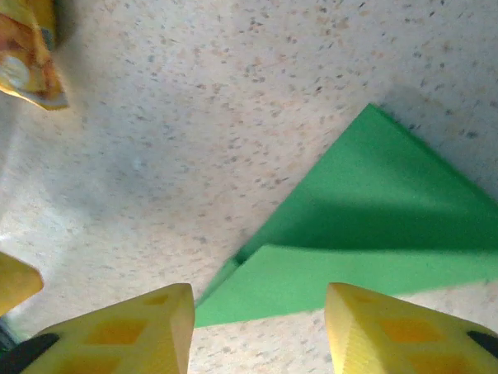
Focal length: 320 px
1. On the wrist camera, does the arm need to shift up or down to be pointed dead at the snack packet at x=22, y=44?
Go up to aim at the snack packet at x=22, y=44.
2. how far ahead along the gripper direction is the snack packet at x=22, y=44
About 16.0 centimeters, forward only.
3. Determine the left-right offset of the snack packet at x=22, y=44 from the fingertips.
It's 15.5 centimeters to the left.
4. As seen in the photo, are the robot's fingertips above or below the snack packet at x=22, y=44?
The robot's fingertips appear below the snack packet at x=22, y=44 in the photo.
